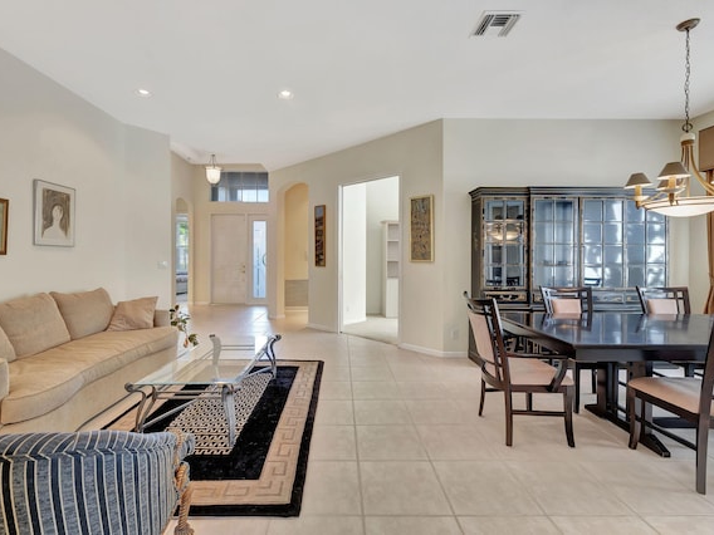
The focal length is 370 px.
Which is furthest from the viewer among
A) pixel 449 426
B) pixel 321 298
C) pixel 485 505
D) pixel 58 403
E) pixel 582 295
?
pixel 321 298

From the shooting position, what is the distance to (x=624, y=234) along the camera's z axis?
14.6 feet

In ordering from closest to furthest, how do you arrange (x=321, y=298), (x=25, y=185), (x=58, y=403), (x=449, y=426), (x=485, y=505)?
(x=485, y=505)
(x=58, y=403)
(x=449, y=426)
(x=25, y=185)
(x=321, y=298)

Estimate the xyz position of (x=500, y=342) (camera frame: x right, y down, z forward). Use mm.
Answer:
(983, 512, 2552)

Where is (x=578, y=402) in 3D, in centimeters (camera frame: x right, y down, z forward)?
(191, 116, 323)

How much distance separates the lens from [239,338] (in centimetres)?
402

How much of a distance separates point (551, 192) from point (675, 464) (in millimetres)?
2926

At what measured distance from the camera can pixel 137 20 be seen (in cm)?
267

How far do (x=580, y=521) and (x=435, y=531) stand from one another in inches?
28.7

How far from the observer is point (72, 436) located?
32.6 inches

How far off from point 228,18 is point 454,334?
409cm

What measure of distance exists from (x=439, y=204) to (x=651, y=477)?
3378mm

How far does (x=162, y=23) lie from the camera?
2709mm

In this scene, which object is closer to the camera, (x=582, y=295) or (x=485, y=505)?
(x=485, y=505)

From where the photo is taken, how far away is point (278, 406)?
3.15 metres

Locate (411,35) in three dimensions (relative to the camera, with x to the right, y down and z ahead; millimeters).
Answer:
(431, -1842, 2935)

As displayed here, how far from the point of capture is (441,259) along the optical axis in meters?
4.81

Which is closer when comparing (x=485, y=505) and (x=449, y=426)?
(x=485, y=505)

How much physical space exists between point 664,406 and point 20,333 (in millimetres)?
4601

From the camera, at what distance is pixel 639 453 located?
2506mm

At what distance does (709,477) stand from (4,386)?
165 inches

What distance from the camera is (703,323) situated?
301 cm

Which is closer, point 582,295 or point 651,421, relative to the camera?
point 651,421
